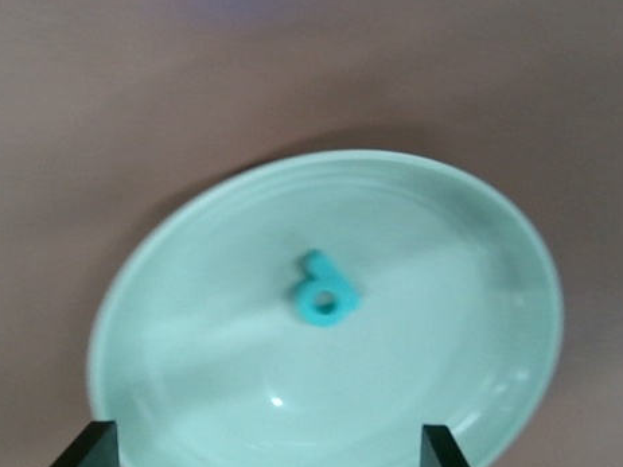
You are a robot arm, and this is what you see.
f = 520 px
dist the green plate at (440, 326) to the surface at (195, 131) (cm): 14
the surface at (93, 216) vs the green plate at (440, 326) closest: surface at (93, 216)
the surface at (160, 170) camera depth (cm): 20
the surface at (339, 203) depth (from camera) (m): 0.20
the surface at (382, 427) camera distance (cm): 26
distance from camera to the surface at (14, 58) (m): 0.17
